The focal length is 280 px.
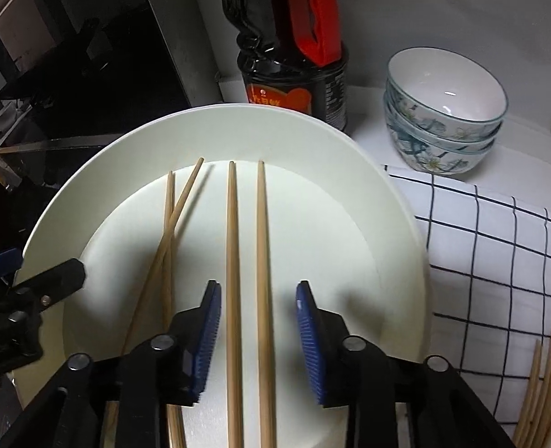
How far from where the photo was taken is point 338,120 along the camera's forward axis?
0.810 ft

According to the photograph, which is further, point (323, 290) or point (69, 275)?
point (323, 290)

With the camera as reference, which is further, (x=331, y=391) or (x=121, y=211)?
(x=121, y=211)

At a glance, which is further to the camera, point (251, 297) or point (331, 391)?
point (251, 297)

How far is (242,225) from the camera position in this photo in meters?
0.214

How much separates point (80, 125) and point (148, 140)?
10.07 inches

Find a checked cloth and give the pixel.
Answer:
[505,280]

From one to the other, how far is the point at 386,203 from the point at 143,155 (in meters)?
0.207

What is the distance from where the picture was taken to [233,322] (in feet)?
0.562

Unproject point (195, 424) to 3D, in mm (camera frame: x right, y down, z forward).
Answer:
(-49, 128, 139)

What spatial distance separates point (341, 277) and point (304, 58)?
0.550 feet

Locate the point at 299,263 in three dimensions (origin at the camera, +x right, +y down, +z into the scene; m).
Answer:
(0.016, 0.027, 0.193)

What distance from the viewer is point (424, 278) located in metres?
0.118

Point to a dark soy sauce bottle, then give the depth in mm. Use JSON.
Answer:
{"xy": [292, 44], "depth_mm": 187}

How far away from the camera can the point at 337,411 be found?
0.137 meters

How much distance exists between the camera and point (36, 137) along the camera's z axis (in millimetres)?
425

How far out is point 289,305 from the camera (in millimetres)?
178

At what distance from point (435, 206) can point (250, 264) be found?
165 millimetres

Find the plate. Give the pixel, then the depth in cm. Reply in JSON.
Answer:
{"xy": [392, 212], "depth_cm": 14.9}

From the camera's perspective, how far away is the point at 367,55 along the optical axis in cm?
25.8
